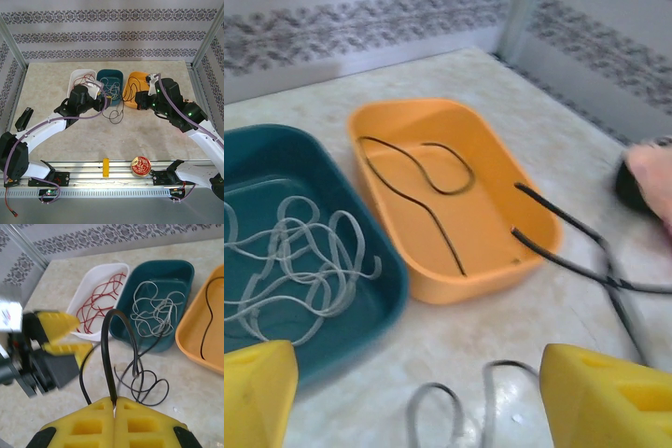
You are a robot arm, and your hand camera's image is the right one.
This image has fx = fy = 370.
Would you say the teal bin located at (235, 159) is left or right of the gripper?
left
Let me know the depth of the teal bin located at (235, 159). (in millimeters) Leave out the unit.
363
